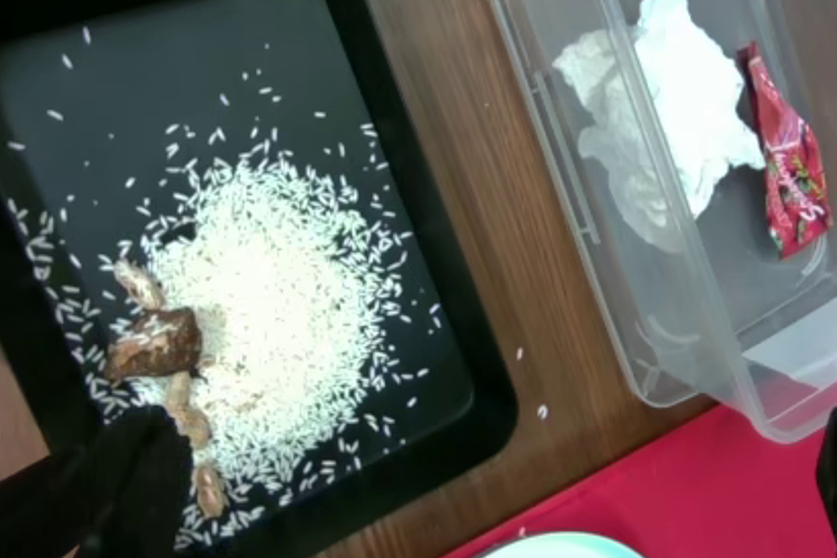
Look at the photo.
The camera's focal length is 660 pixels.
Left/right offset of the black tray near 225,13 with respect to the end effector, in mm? left by 136 millimeters
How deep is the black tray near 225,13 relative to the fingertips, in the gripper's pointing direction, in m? 0.258 meters
